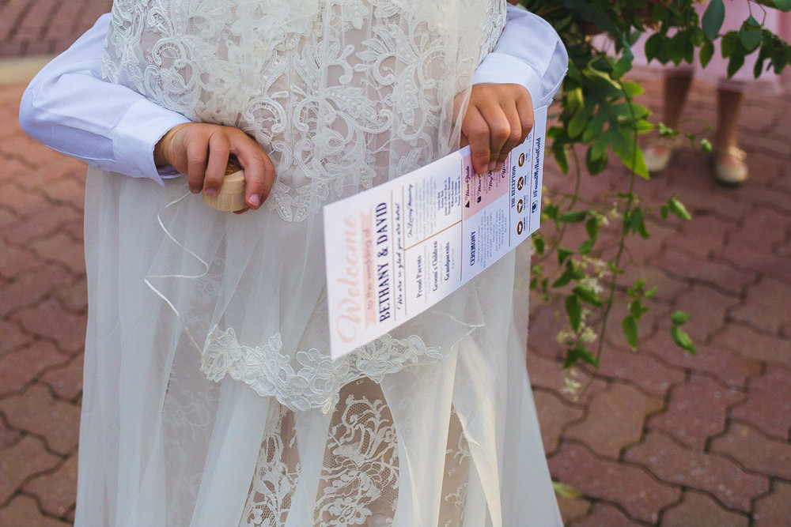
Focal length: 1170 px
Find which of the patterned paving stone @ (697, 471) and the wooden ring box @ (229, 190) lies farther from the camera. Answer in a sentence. Of the pair the patterned paving stone @ (697, 471) and the wooden ring box @ (229, 190), the one farther out is the patterned paving stone.
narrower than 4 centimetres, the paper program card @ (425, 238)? nope
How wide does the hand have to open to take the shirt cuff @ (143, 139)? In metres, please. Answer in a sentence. The width across the shirt cuff @ (143, 139) works out to 0.058 metres.
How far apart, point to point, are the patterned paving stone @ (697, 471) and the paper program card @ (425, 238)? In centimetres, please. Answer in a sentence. The distance separating the patterned paving stone @ (697, 471) and the paper program card @ (425, 238) is roughly 90.3 centimetres.
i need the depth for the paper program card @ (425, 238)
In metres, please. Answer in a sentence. The z-distance from the camera to the paper program card @ (425, 238) is 0.823 metres.
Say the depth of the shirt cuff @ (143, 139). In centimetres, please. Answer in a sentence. In camera coordinates, the shirt cuff @ (143, 139) has a depth of 86.1 centimetres.
